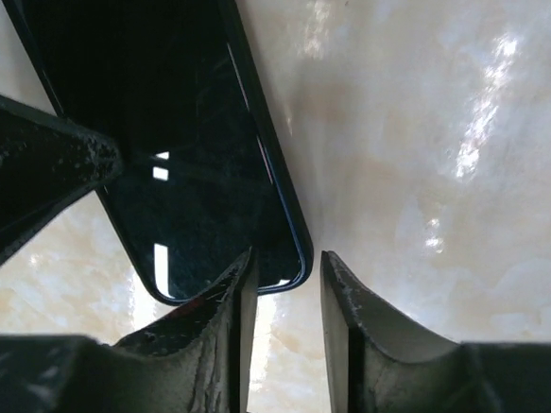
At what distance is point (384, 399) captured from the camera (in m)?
0.051

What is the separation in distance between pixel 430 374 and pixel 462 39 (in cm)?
11.8

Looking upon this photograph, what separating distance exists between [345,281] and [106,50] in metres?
0.109

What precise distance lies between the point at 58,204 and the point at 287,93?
3.26 inches

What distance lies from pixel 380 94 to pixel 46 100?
130 mm

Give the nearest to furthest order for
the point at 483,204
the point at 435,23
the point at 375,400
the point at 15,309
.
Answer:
the point at 375,400 < the point at 435,23 < the point at 483,204 < the point at 15,309

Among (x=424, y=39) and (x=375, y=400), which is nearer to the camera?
(x=375, y=400)

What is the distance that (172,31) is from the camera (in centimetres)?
13.2

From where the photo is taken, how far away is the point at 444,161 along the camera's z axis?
0.141 meters

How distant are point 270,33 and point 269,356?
0.145m

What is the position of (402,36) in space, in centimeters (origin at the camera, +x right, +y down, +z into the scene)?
(4.1, -5.5, 12.8)

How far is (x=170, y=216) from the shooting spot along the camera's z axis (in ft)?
0.531

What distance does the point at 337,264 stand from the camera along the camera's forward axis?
0.406 ft

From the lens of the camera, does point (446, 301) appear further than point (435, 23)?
Yes

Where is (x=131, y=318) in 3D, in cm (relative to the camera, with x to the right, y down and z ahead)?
(-7.1, 5.5, 20.8)

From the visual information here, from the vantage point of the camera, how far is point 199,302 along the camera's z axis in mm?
96

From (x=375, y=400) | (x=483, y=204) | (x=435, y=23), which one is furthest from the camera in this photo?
(x=483, y=204)

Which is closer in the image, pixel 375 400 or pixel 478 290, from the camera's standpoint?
pixel 375 400

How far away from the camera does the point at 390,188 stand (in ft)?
0.492

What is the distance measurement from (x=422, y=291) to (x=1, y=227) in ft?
0.487

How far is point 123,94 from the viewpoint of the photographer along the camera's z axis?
145 mm

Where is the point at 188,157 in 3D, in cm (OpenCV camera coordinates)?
(-3.1, -1.8, 14.9)

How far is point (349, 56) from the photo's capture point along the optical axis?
134mm
